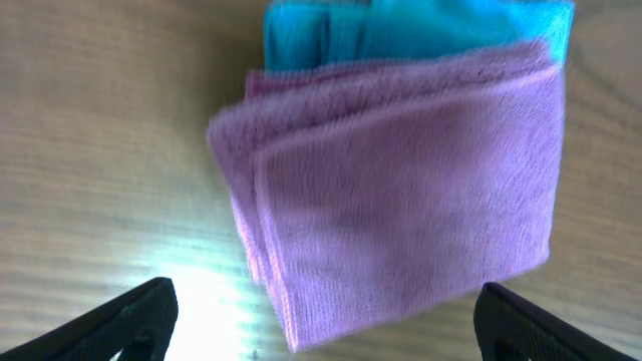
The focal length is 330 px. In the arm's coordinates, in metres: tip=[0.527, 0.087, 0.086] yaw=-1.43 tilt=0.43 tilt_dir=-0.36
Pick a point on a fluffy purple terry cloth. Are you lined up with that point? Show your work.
Fluffy purple terry cloth: at (388, 163)
Spot straight below the gripper: (299, 253)
Gap right in the picture ~ 0.036 m
Gap up in the picture ~ 0.038 m
Picture right, in the arm's axes = (cos(yaw), sin(yaw)) = (cos(-1.43), sin(-1.43)) = (0.140, -0.990)
Picture up, in the arm's axes = (-sin(yaw), cos(yaw)) = (0.990, 0.140)
Move = gap right * picture right + gap up * picture up = 0.036 * (0.140, -0.990) + 0.038 * (0.990, 0.140) = (0.043, -0.030) m
Target = tip + move = (0.527, 0.087) + (0.043, -0.030) = (0.570, 0.057) m
Distance to move = sqrt(0.043**2 + (-0.030)**2) = 0.052 m
Lined up (within 0.02 m)? 0.052 >= 0.02, so no
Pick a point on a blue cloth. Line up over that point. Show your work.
Blue cloth: at (319, 34)
Spot straight below the gripper: (299, 253)
Gap right in the picture ~ 0.012 m
Gap up in the picture ~ 0.096 m
Picture right, in the arm's axes = (cos(yaw), sin(yaw)) = (cos(-1.43), sin(-1.43)) = (0.140, -0.990)
Picture up, in the arm's axes = (-sin(yaw), cos(yaw)) = (0.990, 0.140)
Move = gap right * picture right + gap up * picture up = 0.012 * (0.140, -0.990) + 0.096 * (0.990, 0.140) = (0.097, 0.002) m
Target = tip + move = (0.527, 0.087) + (0.097, 0.002) = (0.624, 0.089) m
Distance to move = sqrt(0.097**2 + 0.002**2) = 0.097 m
Lined up before the move (within 0.02 m)? 0.097 >= 0.02, so no
